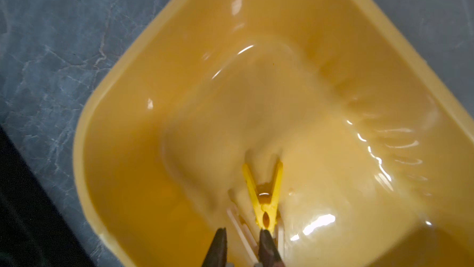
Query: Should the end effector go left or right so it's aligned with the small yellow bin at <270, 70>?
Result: Should be right.
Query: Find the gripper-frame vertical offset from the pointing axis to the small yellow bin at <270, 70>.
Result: You'd move 6.8 centimeters up.
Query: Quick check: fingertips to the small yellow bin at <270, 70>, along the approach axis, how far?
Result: 8.4 centimeters along the approach axis.
